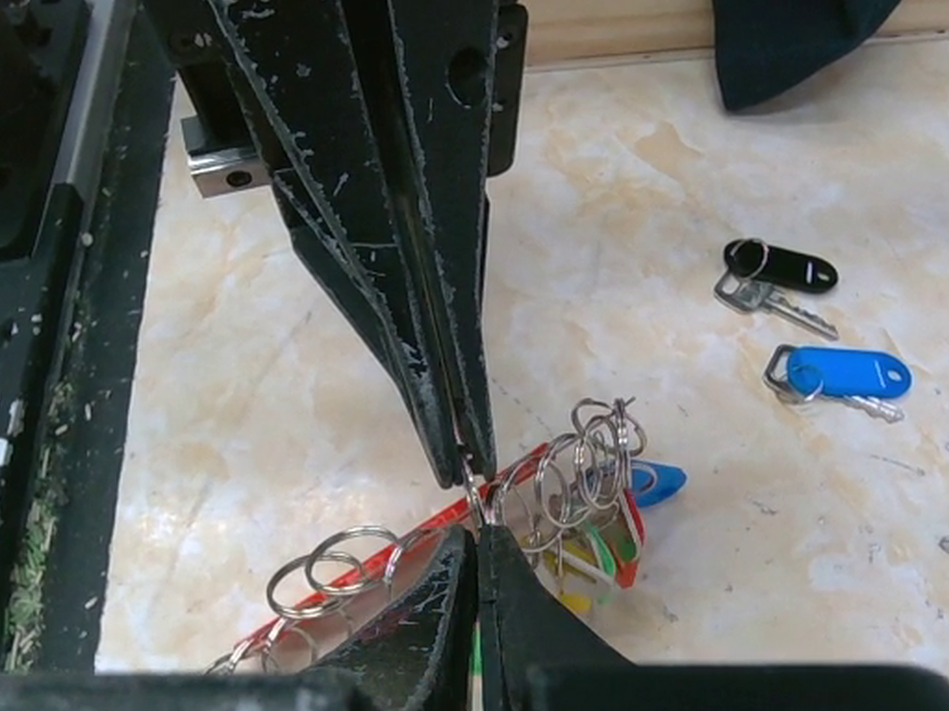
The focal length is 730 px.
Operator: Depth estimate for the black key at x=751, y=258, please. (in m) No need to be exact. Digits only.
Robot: 0.31
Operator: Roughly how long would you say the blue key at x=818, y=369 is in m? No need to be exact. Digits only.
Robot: 0.05
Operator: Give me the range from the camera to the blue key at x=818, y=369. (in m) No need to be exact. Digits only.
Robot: 0.28
